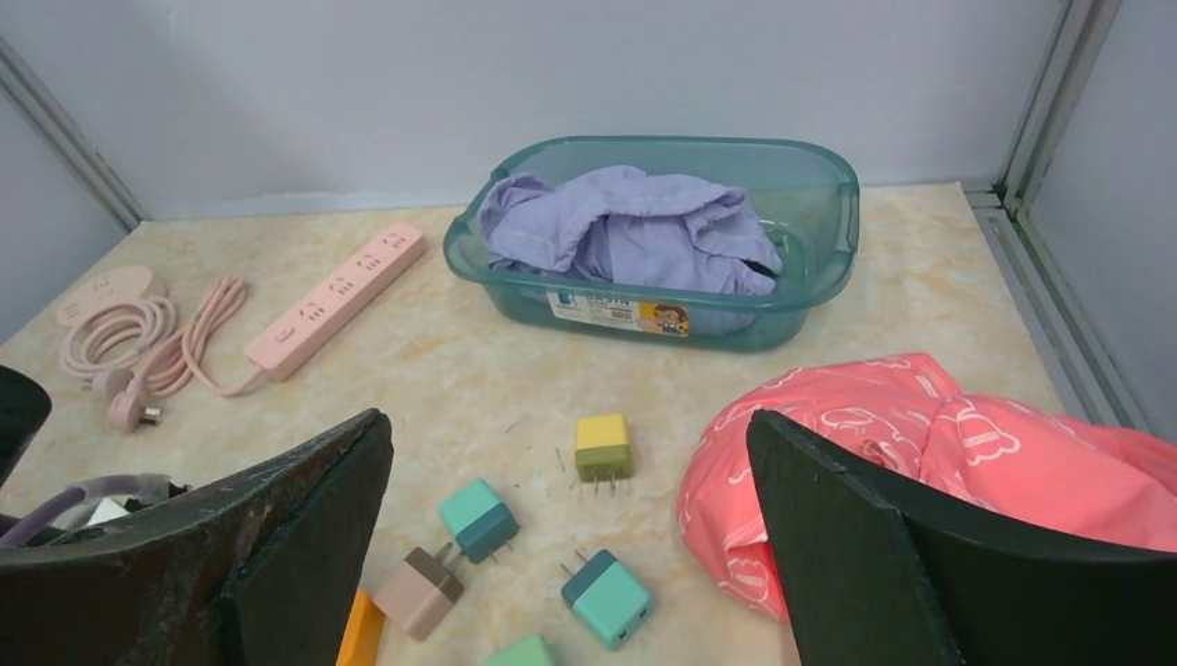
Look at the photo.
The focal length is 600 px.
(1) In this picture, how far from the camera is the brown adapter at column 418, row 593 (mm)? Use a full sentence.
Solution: The distance from the camera to the brown adapter at column 418, row 593 is 389 millimeters.
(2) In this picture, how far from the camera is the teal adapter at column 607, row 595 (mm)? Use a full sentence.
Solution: The distance from the camera to the teal adapter at column 607, row 595 is 368 millimeters.
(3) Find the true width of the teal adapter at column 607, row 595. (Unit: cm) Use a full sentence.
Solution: Width-wise, the teal adapter at column 607, row 595 comes in at 4.9 centimeters.
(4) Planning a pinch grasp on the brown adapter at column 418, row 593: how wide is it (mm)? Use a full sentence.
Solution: The real width of the brown adapter at column 418, row 593 is roughly 46 millimeters.
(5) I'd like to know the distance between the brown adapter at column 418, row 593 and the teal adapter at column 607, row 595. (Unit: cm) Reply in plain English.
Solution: Straight-line distance, the brown adapter at column 418, row 593 to the teal adapter at column 607, row 595: 12.4 centimeters.
